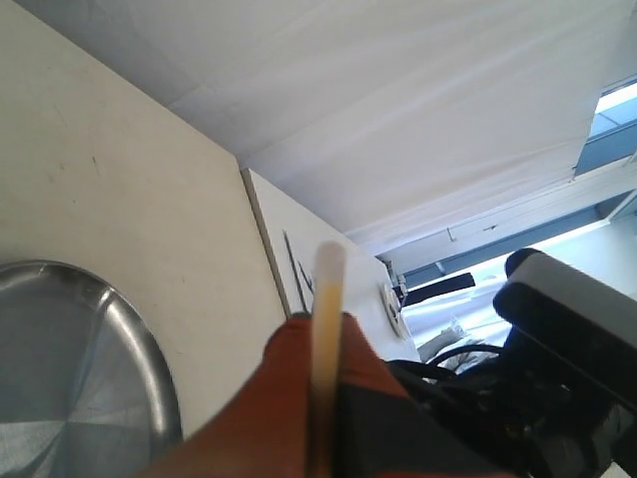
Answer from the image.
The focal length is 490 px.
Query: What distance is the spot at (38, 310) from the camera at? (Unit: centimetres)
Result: 40.4
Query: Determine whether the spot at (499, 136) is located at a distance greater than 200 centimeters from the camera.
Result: No.
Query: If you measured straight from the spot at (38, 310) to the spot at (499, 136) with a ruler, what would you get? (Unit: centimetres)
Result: 130.6
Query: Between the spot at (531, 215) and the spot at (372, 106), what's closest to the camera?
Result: spot at (372, 106)
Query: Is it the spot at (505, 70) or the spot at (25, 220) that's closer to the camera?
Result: spot at (25, 220)
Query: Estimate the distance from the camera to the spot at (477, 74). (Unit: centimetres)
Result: 109.3
